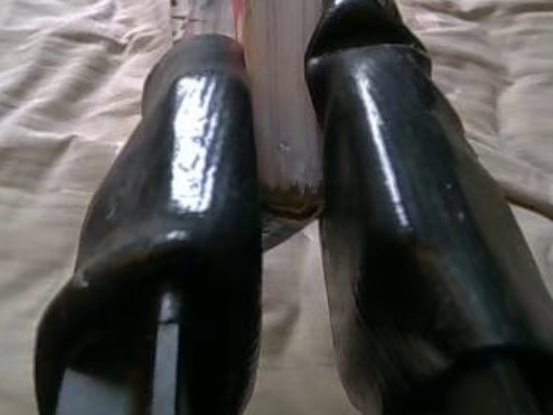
Which object lies further away from the lens, pixel <359, 70> or pixel <115, 62>?
Answer: pixel <115, 62>
Distance between pixel <359, 70> and pixel <90, 72> please
Report lengths in cm. Digits only.
Answer: 38.9
Pixel <67, 266> and pixel <90, 72>: which is further from the camera?
Answer: pixel <90, 72>
distance pixel <17, 353> and pixel <129, 59>
Report lengths in cm. Digits only.
Answer: 21.5
From where the camera sits, does pixel <476, 361> lie nearer than pixel <129, 59>? Reply YES or NO.
Answer: YES.
What's the depth of pixel <17, 353> in this frame? Report lengths in cm. Digits only.
Answer: 31.2
